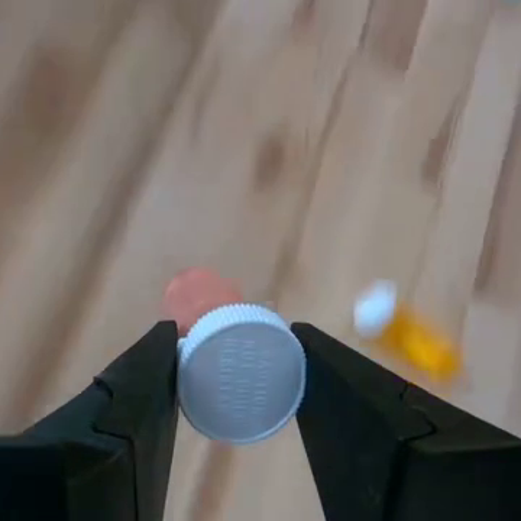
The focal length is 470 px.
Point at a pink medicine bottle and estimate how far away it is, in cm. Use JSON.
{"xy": [236, 371], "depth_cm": 8.8}
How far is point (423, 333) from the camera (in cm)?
27.8
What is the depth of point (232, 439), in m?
0.090
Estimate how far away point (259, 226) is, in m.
0.275
